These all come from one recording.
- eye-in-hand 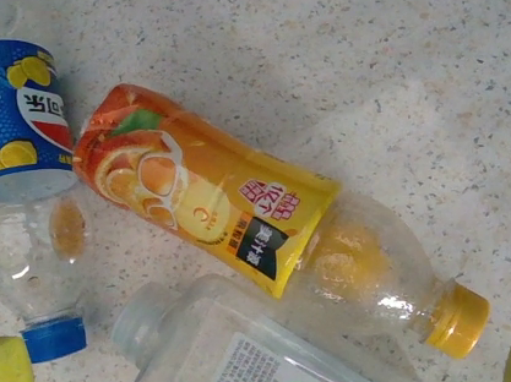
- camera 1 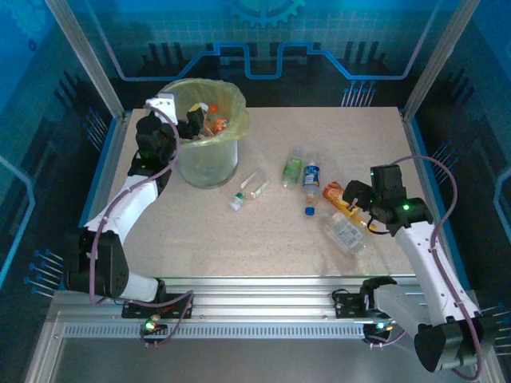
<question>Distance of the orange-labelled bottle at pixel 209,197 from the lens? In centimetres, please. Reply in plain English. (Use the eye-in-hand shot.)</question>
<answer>The depth is 21.5 cm.</answer>
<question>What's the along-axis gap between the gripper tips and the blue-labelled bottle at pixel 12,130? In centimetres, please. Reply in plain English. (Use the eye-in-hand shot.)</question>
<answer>16.5 cm along the approach axis.</answer>
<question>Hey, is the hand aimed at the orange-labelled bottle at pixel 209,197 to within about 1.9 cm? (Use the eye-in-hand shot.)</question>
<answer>no</answer>
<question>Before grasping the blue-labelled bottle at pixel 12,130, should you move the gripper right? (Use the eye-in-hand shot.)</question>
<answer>no</answer>
